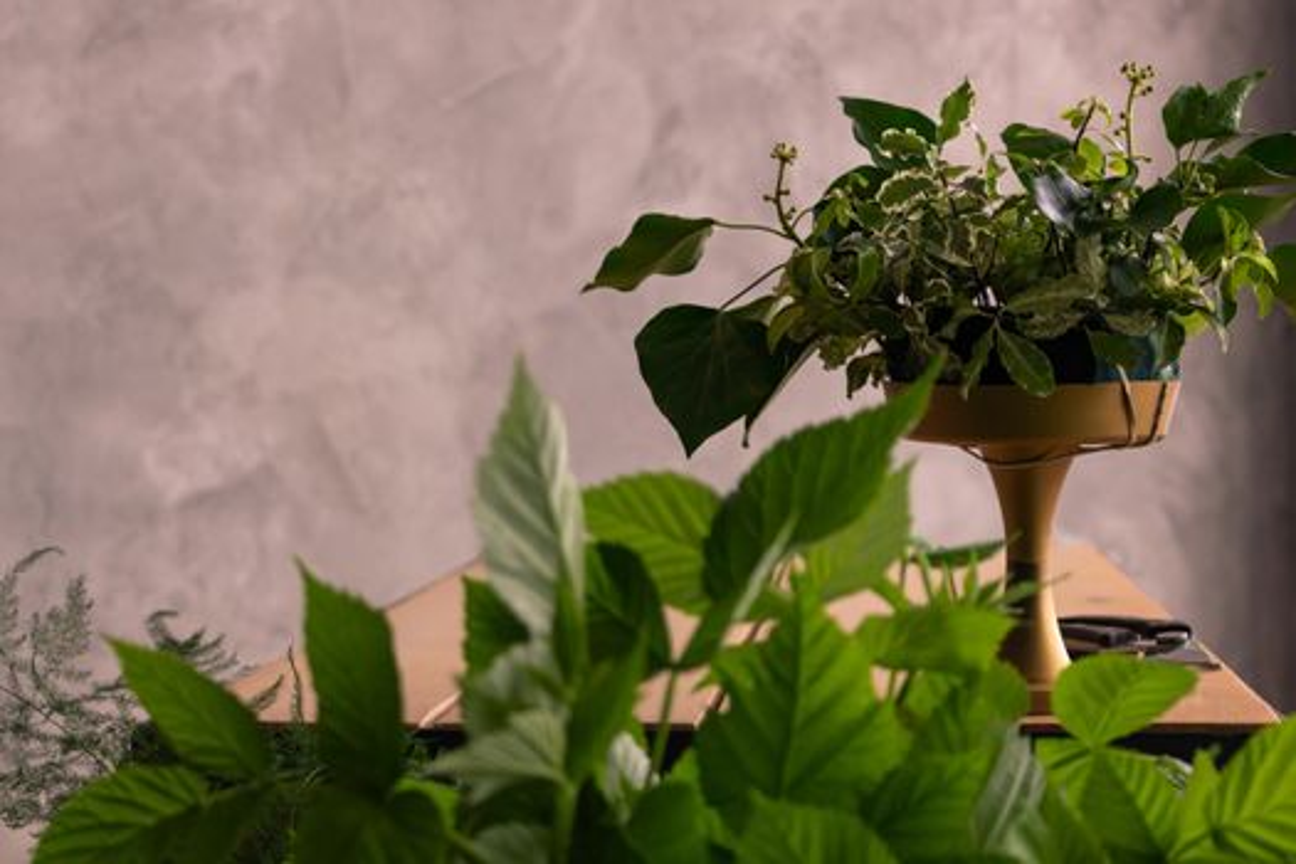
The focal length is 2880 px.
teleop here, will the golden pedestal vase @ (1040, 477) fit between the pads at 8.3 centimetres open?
no

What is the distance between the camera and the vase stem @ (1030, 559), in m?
It's roughly 1.807 metres from the lens.

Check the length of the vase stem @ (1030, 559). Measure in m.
Somewhere around 0.165 metres.

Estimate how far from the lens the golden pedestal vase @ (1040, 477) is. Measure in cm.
The depth is 179.6 centimetres.

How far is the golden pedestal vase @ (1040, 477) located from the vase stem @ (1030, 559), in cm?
Around 5.3 centimetres, point to point.

